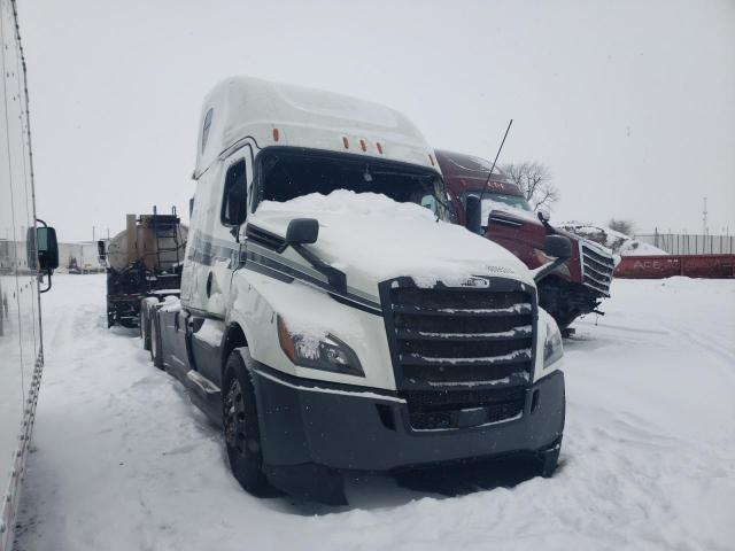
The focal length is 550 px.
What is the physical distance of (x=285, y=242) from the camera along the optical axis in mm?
4082

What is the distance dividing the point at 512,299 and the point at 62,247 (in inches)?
2428

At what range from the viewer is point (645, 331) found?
11.2 m

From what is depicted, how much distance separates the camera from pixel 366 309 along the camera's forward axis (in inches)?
137

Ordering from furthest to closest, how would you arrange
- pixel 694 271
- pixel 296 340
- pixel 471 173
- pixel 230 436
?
pixel 694 271, pixel 471 173, pixel 230 436, pixel 296 340

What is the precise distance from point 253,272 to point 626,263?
26.2 m

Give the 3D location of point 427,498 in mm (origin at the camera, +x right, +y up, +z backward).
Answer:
(378, -1401, -3426)

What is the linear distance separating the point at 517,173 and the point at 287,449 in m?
57.0

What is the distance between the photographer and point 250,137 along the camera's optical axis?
4992mm

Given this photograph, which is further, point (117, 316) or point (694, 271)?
point (694, 271)

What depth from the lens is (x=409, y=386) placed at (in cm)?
338

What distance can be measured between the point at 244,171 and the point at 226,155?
20.3 inches

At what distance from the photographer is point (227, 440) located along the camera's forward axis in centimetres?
401

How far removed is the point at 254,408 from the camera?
11.8 ft

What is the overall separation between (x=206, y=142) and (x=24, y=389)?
4.19 m

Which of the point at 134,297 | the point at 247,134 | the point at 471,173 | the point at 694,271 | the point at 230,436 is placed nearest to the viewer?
the point at 230,436

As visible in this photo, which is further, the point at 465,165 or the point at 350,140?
the point at 465,165

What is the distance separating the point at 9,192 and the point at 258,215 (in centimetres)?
188

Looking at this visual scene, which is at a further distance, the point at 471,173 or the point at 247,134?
the point at 471,173

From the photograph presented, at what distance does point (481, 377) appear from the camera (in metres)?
3.61

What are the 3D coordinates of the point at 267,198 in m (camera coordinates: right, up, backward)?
(-0.87, 0.67, -4.75)

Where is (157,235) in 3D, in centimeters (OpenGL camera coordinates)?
(-555, 105, -1446)

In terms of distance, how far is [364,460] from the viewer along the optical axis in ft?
10.7
